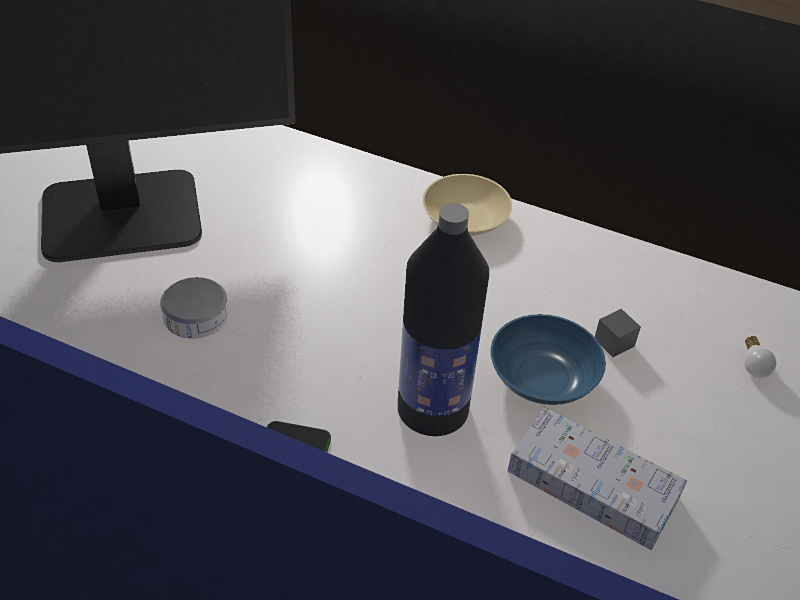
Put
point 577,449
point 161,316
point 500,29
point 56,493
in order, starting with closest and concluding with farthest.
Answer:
point 56,493 → point 577,449 → point 161,316 → point 500,29

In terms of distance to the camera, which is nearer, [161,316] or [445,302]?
[445,302]

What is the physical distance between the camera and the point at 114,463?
0.71 meters

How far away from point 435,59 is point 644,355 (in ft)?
2.56

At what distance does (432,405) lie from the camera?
44.20 inches

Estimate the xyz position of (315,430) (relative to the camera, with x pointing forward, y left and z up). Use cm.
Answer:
(115.2, 10.0, -15.4)

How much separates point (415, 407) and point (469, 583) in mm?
537

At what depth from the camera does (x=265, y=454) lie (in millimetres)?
611

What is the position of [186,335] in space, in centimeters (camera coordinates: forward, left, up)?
(124.8, 27.3, -4.5)

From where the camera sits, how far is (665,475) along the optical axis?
3.590 feet

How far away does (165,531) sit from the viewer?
750mm

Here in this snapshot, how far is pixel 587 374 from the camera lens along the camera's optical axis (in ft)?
4.01

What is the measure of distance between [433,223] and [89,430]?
2.677 ft

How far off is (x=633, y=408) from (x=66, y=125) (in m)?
0.82

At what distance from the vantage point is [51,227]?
4.524ft

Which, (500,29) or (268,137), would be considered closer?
(268,137)

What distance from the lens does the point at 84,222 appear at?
1.39m
